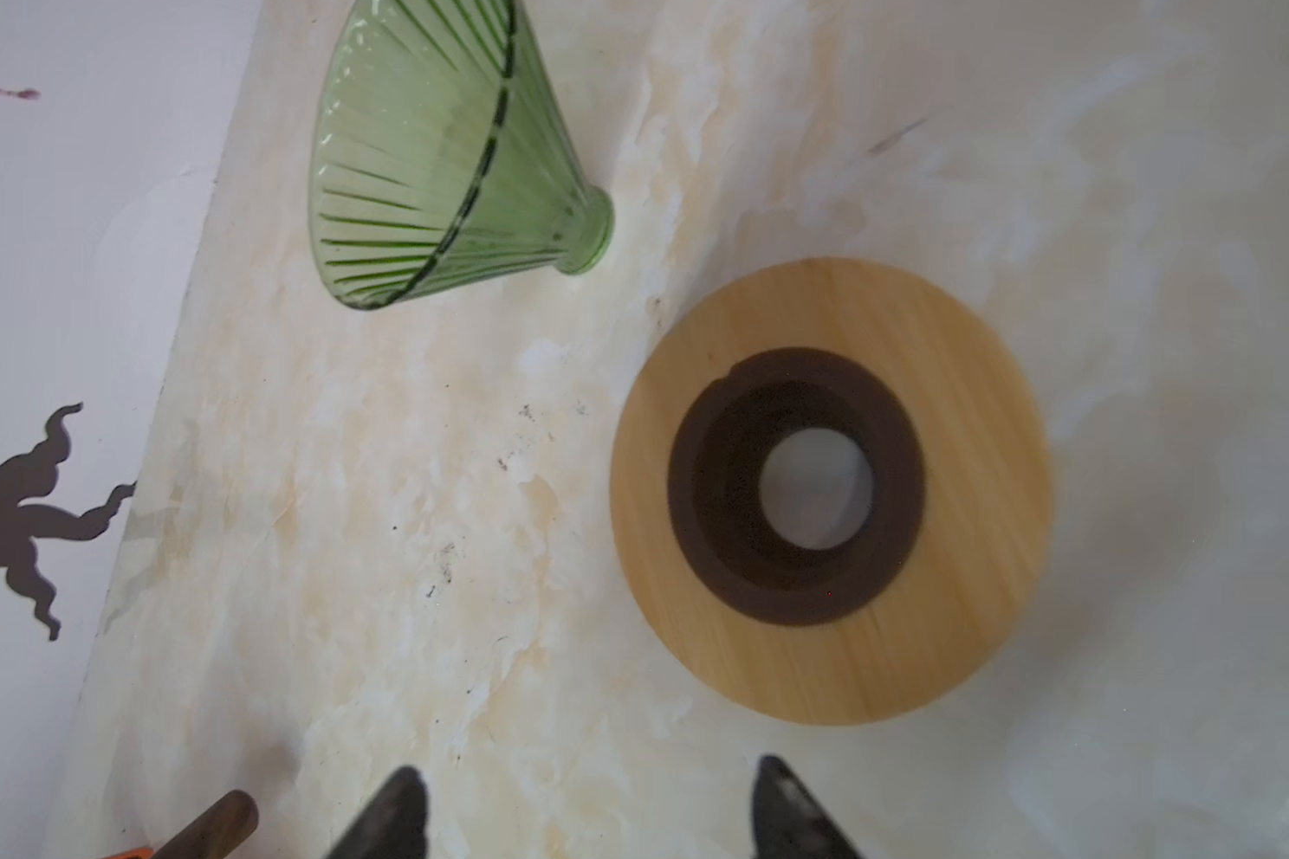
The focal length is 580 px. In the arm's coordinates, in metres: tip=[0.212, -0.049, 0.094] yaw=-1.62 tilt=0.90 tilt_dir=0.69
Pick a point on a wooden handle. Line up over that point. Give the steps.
Wooden handle: at (184, 853)
Going straight down, the gripper lands at: (781, 695)
Error right in the picture ≈ -0.257 m
Error up in the picture ≈ -0.088 m
Picture right, in the arm's axes = (cos(yaw), sin(yaw)) = (cos(-1.62), sin(-1.62)) = (-0.049, -0.999)
Picture up, in the arm's axes = (-sin(yaw), cos(yaw)) = (0.999, -0.049)
Move = error right × picture right + error up × picture up = -0.257 × (-0.049, -0.999) + (-0.088) × (0.999, -0.049) = (-0.075, 0.261) m
New position = tip + move = (0.212, -0.049) + (-0.075, 0.261) = (0.137, 0.212) m
Distance to move = √((-0.075)² + 0.261²) = 0.272 m
Lined up before the move (within 0.02 m)? 0.272 ≥ 0.02, so no
